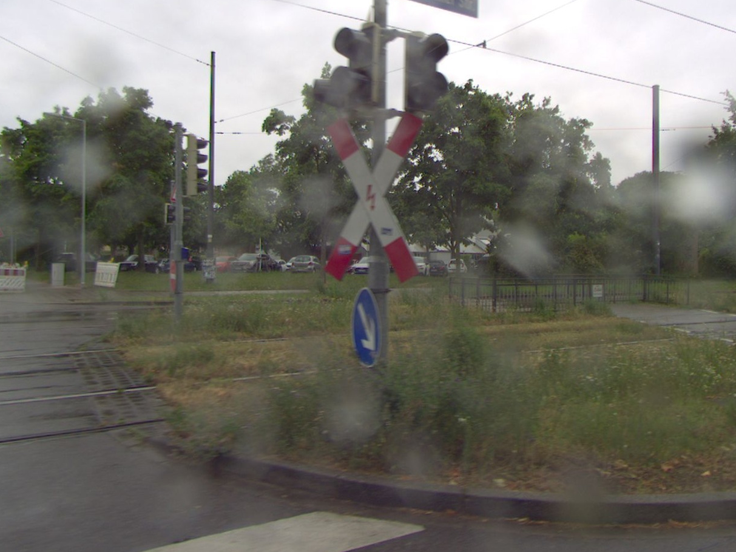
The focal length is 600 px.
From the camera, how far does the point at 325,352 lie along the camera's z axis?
855cm

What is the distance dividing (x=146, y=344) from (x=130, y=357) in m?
1.48

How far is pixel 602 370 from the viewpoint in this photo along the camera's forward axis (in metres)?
5.81

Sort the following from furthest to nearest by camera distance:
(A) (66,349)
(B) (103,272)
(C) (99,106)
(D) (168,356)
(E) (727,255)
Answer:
(E) (727,255) → (C) (99,106) → (B) (103,272) → (A) (66,349) → (D) (168,356)

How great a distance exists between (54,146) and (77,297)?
17613mm

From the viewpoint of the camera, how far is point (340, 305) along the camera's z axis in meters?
12.8

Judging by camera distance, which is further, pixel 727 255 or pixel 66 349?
pixel 727 255

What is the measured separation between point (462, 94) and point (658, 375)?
355 cm

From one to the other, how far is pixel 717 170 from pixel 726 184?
3.32 feet

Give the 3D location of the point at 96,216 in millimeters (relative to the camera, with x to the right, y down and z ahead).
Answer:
(-12214, -2581, 26670)

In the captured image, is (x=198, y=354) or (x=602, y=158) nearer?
(x=198, y=354)

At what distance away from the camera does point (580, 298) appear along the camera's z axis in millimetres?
16152

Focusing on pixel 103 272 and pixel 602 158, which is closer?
pixel 103 272

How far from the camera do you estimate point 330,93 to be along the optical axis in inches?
181

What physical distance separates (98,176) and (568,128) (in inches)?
929

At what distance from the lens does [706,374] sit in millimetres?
6483

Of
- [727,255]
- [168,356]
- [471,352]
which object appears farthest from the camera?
[727,255]

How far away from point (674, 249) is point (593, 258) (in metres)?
6.45

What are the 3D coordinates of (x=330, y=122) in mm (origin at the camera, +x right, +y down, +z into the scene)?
(-297, -1165, 4655)

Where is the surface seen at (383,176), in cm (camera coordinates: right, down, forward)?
(12, -73, 452)

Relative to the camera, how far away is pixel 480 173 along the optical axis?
93.6ft

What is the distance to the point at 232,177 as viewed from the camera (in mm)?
75837

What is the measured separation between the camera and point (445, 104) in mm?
4333
